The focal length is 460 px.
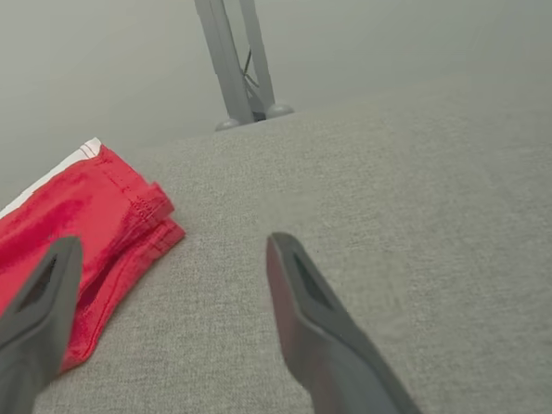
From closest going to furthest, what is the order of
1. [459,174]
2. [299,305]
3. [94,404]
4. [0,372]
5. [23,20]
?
[0,372]
[299,305]
[94,404]
[459,174]
[23,20]

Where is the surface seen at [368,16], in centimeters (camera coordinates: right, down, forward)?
(11.4, -23.8, 59.3)

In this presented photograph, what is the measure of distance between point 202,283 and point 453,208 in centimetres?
12.3

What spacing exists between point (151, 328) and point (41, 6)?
0.505 meters

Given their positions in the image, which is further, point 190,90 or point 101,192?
point 190,90

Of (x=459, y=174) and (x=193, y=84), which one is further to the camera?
(x=193, y=84)

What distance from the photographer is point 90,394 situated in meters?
0.189

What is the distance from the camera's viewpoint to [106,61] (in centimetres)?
58.2

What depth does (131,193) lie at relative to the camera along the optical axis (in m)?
0.252

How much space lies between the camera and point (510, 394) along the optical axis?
0.551ft

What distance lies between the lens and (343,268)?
0.718 ft

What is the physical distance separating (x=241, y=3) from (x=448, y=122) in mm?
362

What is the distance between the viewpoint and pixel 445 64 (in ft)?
2.096

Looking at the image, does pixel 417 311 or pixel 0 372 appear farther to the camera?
pixel 417 311

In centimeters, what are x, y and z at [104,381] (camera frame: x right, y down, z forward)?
(-7.3, 7.6, 19.2)

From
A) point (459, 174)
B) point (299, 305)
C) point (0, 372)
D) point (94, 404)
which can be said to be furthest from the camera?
point (459, 174)

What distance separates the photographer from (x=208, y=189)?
296 millimetres

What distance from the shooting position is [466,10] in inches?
23.44

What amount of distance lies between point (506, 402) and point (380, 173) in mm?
134

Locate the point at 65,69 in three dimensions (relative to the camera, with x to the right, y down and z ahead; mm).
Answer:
(-288, -190, 577)

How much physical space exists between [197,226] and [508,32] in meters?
0.530

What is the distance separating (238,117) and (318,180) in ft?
1.342

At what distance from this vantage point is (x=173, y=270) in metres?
0.238
